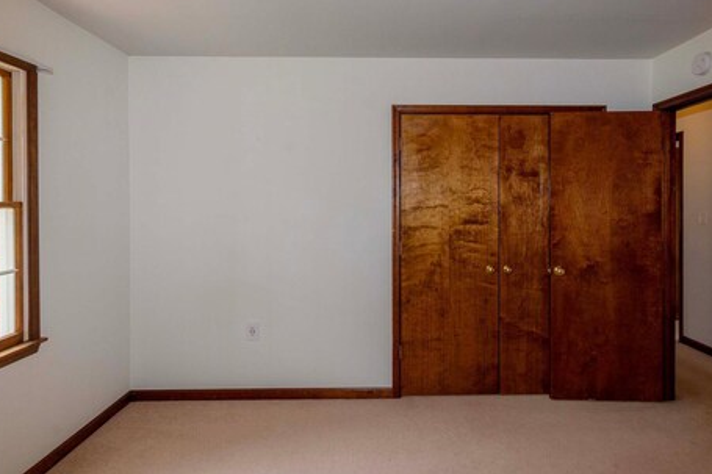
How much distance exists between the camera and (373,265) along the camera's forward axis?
10.2 feet

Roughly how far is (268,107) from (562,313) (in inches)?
99.5

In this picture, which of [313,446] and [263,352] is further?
[263,352]

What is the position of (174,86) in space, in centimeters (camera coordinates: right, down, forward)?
(-128, -107, 304)

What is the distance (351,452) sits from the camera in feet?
8.05

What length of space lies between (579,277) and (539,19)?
5.59ft

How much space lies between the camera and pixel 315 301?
314 centimetres

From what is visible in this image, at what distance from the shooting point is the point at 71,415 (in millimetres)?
2591

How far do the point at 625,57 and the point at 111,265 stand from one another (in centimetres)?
385

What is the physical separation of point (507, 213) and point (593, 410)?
1410 mm

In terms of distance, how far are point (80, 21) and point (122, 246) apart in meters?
1.42

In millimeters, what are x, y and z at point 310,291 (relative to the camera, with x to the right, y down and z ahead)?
(-319, 386, 3134)

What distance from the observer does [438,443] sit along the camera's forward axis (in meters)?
2.51

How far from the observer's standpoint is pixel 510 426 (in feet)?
8.76

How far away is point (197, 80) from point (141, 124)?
0.50m

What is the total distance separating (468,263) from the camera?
9.95ft

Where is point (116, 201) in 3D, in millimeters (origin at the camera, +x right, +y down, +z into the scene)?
(-1604, -252, 2958)

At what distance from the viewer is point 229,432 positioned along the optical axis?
8.88ft

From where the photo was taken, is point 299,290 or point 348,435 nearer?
point 348,435

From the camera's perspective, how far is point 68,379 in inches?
101

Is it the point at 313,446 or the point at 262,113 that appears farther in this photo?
the point at 262,113
